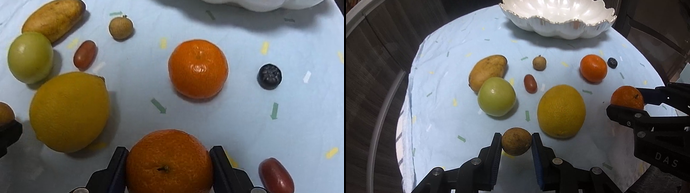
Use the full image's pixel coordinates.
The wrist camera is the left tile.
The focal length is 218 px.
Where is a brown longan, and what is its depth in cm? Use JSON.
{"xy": [120, 28], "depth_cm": 19.1}
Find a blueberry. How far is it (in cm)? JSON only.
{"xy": [270, 76], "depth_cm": 16.4}
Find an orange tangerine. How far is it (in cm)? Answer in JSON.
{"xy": [169, 181], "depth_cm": 9.0}
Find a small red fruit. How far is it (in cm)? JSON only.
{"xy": [85, 58], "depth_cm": 18.5}
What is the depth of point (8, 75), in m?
0.19
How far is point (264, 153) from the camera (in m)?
0.15
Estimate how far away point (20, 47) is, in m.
0.15
